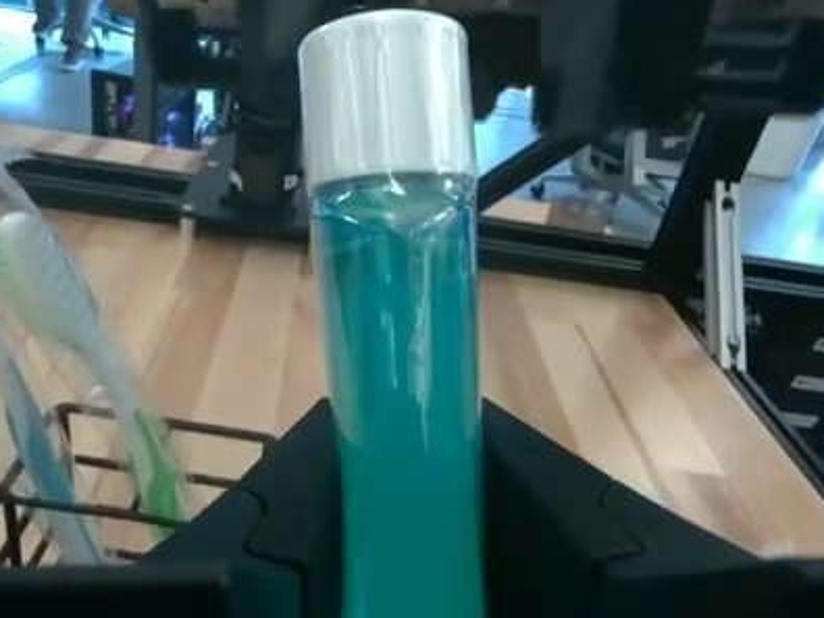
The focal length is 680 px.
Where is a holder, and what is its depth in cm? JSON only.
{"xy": [11, 508], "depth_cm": 17.9}
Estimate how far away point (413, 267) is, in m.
0.080
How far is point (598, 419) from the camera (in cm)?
41.8
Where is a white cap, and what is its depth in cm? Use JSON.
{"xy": [385, 73], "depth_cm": 8.1}
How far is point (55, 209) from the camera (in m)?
0.555
